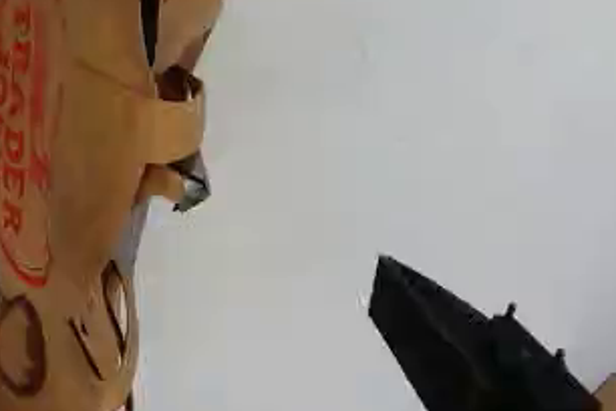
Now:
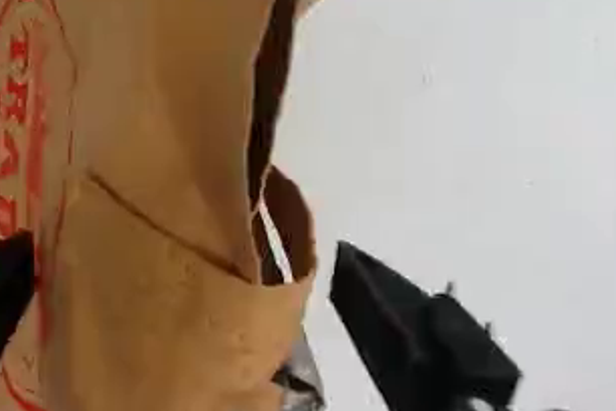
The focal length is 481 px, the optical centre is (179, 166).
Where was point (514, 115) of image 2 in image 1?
[443, 80]
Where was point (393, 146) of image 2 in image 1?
[339, 107]
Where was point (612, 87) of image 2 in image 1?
[528, 54]
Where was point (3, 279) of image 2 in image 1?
on the gripper
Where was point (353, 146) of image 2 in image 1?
[304, 107]
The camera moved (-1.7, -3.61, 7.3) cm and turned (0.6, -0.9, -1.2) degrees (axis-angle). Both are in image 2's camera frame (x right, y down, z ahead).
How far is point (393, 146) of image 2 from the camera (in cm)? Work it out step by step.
Same point in image 1: (339, 107)
Lens distortion: small
Corrected for the turn = (339, 107) rotated by (-0.6, 0.9, 1.2) degrees = (348, 115)
Disparity in x = 348 − 393 = -45 px
Pixels from centre = 348 − 179 = 169 px
Depth = (focal length × move right − pixels from centre × move ahead) / disparity = (481 × (-1.7) − 169 × 7.3) / (-45) = (-817.7 − 1233.7) / (-45) = -2051.4 / (-45) = 45.6 cm
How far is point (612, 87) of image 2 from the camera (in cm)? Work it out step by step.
Same point in image 1: (528, 54)
Lens distortion: too large to triangulate
Depth by eye ≈ 46.1 cm
